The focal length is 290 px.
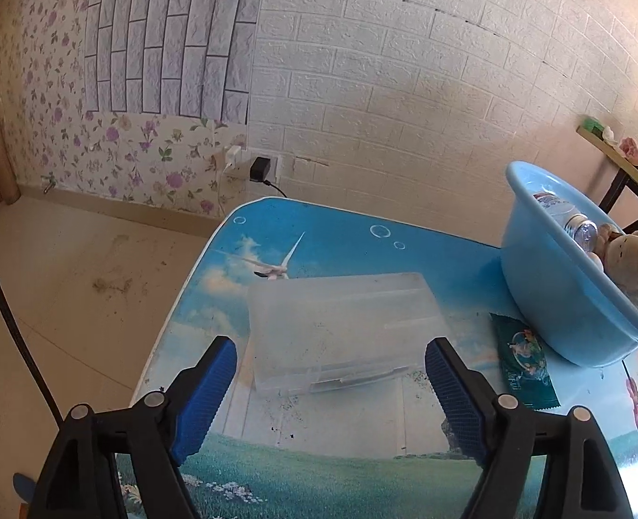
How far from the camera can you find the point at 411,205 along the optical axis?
78.9 centimetres

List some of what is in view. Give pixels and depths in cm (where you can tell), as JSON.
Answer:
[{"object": "green sachet", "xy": [526, 360], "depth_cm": 16.2}, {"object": "table", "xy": [328, 480], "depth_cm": 11.0}, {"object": "clear plastic box", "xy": [345, 332]}]

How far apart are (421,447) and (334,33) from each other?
0.722 m

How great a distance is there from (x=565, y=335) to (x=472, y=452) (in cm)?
17.7

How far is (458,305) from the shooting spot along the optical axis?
20.8 cm

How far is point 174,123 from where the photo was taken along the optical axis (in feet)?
2.327

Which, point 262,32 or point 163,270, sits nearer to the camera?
point 262,32

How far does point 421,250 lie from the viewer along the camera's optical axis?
0.252 metres

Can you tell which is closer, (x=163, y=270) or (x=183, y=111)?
(x=183, y=111)

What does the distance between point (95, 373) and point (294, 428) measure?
78.6 centimetres

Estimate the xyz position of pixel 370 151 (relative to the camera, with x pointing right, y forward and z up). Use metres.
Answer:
(0.130, 0.701, 0.278)

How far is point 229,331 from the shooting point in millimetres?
165

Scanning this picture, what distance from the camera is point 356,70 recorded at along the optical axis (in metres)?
0.564

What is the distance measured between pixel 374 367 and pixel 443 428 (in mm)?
60

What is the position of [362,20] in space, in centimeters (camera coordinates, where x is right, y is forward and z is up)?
(9.0, 47.5, 53.0)

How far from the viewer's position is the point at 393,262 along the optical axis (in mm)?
234

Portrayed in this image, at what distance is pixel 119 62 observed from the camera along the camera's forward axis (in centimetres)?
56.2

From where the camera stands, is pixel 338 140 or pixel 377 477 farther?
pixel 338 140
